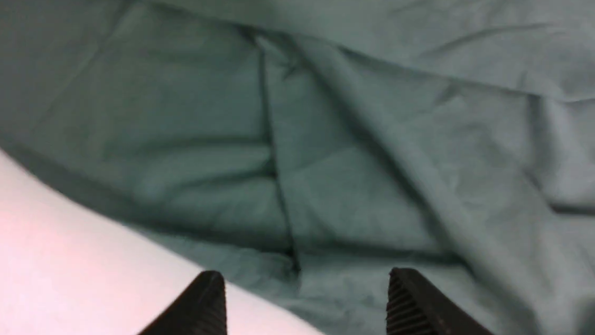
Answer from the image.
At what distance from the camera does pixel (489, 145) appear? Round it.
0.34 metres
how far away is pixel (591, 106) from the camera in this shot
Round it.
0.34 metres
please estimate depth for pixel (76, 40)
Round it.
0.33 metres
